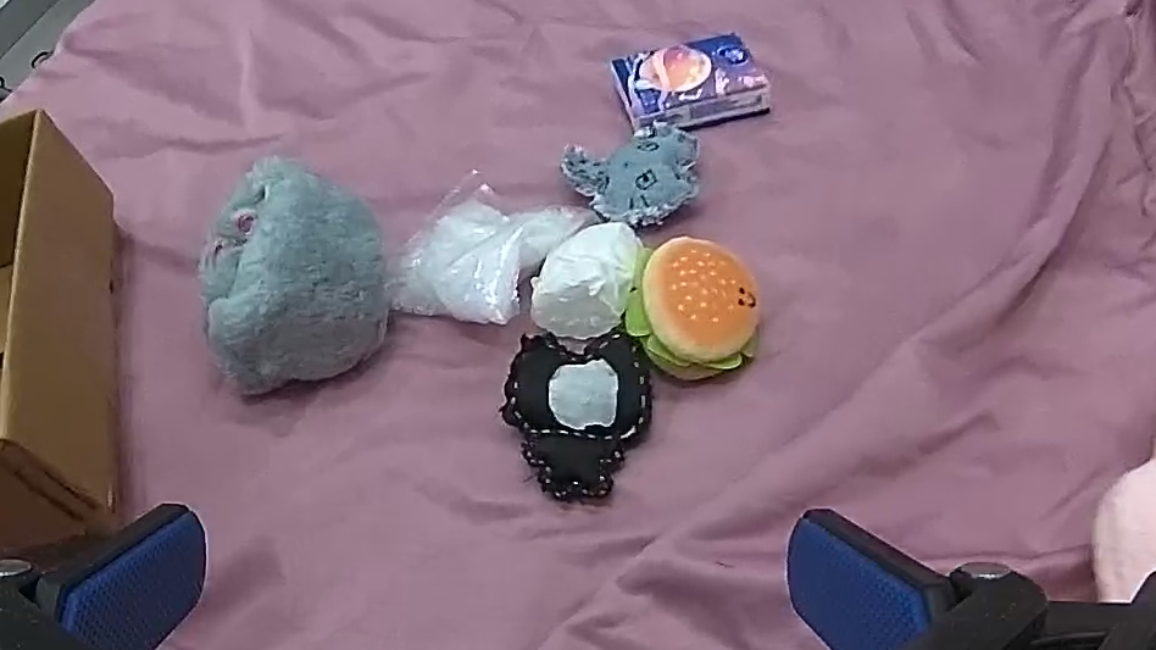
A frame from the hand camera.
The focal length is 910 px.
Question: 10 cm of clearance, enough for the plush hamburger?
Answer: Yes

Question: How far from the camera would you say the fluffy blue plush at pixel (294, 262) is in cm?
Answer: 35.4 cm

